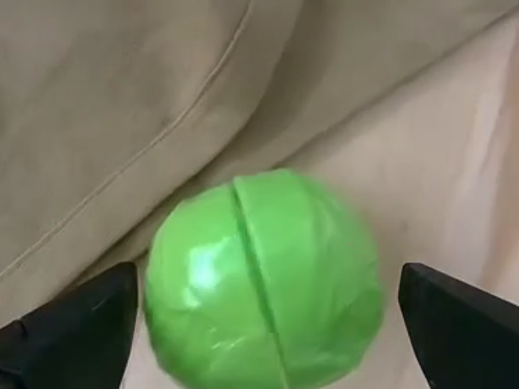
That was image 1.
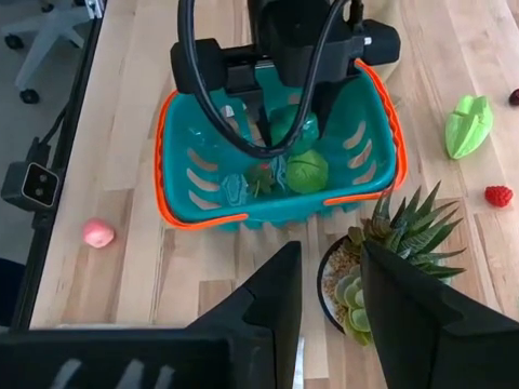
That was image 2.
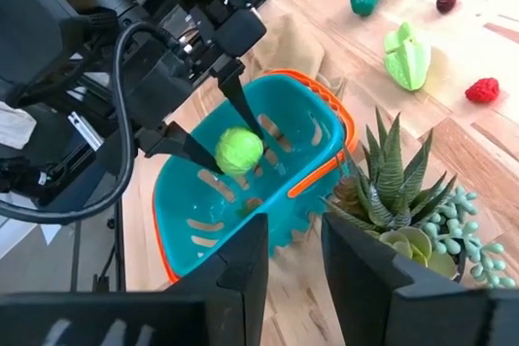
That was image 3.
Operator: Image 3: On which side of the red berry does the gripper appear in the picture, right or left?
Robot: left
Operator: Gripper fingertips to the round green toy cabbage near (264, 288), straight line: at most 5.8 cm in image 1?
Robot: yes
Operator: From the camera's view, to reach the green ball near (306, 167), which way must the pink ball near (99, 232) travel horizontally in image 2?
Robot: right
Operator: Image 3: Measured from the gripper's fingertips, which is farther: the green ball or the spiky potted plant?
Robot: the green ball
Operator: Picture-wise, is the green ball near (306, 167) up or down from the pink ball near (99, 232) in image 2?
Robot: up
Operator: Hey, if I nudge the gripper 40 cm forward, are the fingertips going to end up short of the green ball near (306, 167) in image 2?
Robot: no
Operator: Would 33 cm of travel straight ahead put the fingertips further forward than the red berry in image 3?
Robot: yes
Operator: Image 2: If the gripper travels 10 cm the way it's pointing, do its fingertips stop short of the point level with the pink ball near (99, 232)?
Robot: yes
